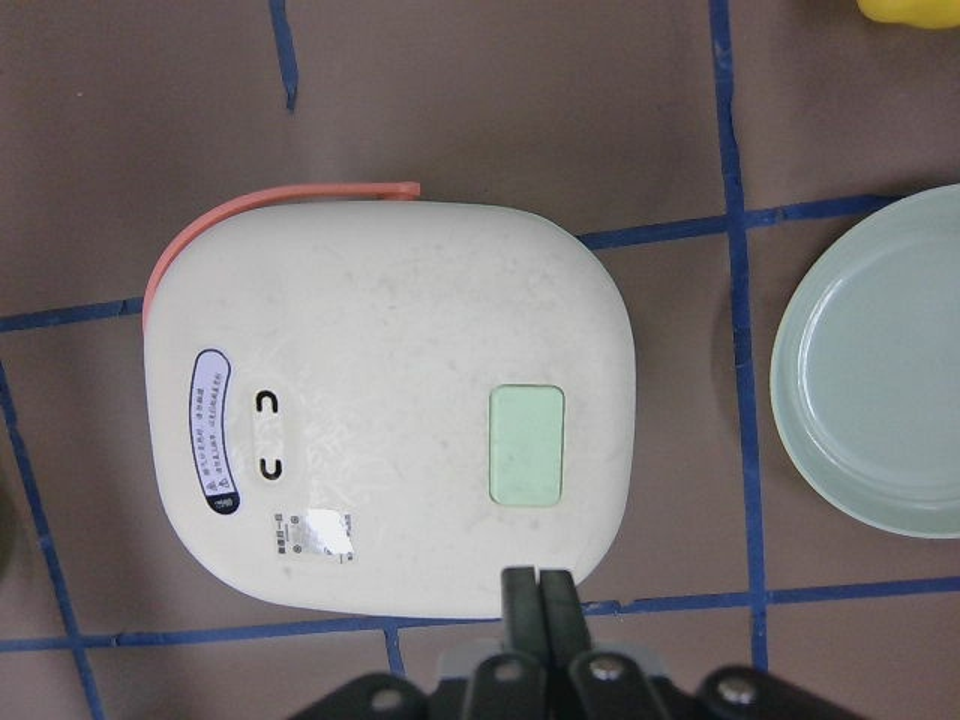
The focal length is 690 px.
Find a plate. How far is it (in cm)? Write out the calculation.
Location: (864, 374)
Opposite edges: (865, 221), (865, 521)
Size in pixels = 521 − 221 = 300 px
Actual size ≈ 17.5 cm
Distance from the camera = focal length × actual size / size in pixels = 690 × 17.5 / 300 = 40.2 cm
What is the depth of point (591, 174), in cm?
40.0
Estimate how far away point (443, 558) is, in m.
0.26
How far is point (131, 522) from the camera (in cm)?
48.5
